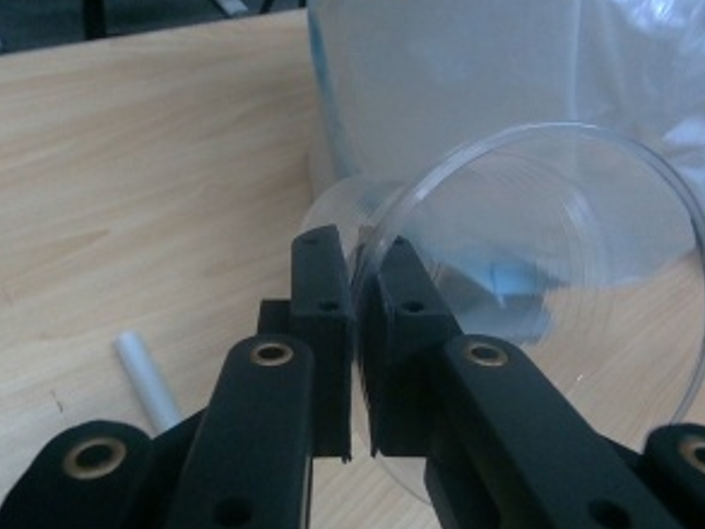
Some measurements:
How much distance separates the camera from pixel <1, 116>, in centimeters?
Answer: The camera is 32.6 centimeters from pixel <1, 116>.
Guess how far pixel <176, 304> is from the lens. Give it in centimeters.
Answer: 27.5 centimeters or so.
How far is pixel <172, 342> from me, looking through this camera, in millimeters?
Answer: Approximately 261 millimeters.
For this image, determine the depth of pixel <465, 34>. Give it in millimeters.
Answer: It's about 167 millimeters away.
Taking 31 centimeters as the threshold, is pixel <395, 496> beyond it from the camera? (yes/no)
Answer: no
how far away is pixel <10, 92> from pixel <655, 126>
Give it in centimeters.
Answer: Roughly 38.3 centimeters.
